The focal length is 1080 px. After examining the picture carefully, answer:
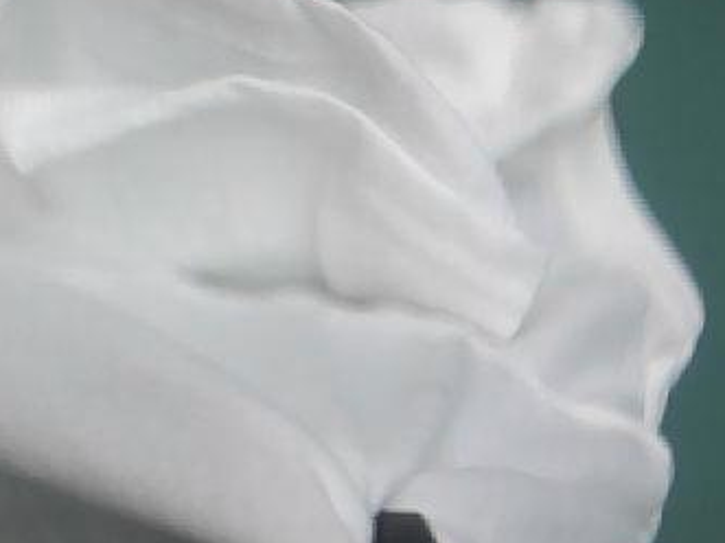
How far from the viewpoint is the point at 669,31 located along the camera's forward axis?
16.19 inches

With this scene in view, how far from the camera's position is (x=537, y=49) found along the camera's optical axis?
15.85 inches

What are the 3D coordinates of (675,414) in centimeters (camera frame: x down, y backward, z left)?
(4.9, -37.2, -10.6)

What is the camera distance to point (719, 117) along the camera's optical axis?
0.403 meters

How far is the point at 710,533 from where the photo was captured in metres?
0.361

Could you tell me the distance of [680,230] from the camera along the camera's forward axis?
39.0cm

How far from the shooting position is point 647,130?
0.400m

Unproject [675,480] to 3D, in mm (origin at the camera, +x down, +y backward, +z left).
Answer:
(70, -365, -105)

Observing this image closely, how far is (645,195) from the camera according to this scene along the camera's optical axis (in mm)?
393

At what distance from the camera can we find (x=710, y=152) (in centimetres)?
39.9

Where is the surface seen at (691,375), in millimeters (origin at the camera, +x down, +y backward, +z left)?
(36, -376, -113)

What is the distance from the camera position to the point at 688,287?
381 mm
